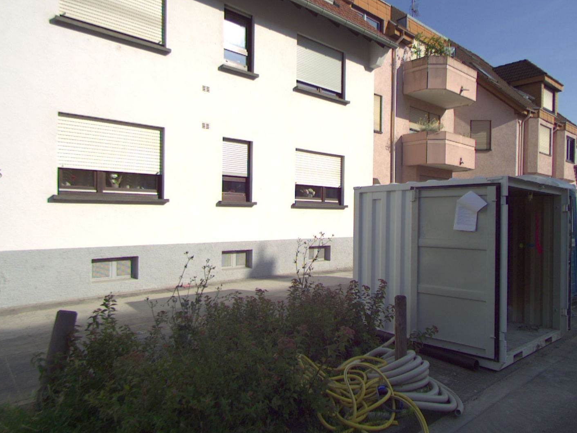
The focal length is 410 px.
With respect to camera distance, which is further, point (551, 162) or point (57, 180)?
point (551, 162)

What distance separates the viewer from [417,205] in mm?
4612

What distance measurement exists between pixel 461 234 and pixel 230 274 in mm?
5409

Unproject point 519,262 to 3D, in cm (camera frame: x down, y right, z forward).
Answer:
(62, 325, 570)

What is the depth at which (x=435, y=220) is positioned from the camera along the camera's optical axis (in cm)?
449

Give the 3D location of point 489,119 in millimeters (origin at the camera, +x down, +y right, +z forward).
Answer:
(-4348, 9334, 18895)

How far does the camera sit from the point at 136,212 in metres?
7.31

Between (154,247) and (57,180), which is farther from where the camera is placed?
(154,247)

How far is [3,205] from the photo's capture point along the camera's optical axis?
19.8 ft

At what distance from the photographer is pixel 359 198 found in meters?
5.48

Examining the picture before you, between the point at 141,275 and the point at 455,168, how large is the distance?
14.9m

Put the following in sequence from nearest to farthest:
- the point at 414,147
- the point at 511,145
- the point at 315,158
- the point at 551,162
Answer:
the point at 315,158
the point at 414,147
the point at 511,145
the point at 551,162

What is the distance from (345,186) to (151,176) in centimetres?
527

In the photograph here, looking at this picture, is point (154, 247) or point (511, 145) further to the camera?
point (511, 145)

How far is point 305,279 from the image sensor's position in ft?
29.0

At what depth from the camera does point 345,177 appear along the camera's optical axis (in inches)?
436

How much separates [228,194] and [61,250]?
3.40 meters

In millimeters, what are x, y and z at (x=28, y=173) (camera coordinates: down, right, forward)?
(-640, -4007, 6234)

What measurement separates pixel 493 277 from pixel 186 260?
5403mm

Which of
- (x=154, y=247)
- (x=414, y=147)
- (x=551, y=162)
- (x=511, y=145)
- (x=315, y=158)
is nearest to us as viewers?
(x=154, y=247)

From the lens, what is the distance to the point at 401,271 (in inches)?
195

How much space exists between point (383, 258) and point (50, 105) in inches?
220

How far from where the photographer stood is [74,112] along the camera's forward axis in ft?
21.8
